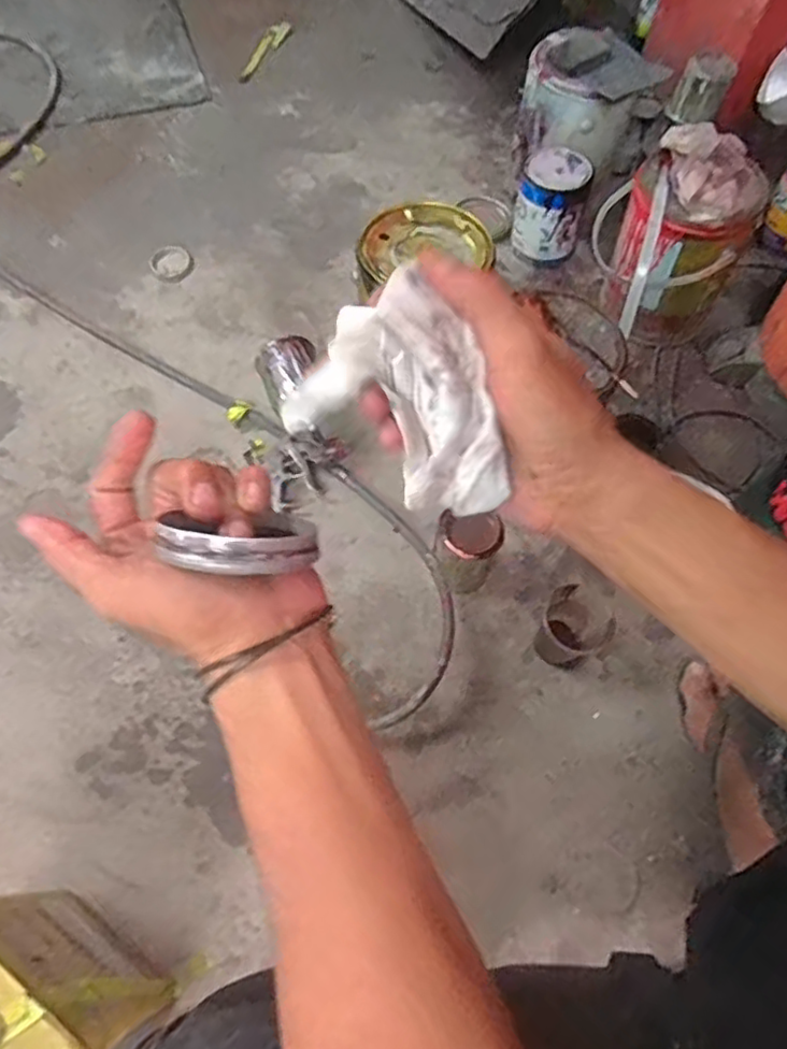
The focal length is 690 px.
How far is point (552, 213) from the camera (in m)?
1.02
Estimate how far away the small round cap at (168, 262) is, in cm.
105.7
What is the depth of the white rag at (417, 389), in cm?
32.6
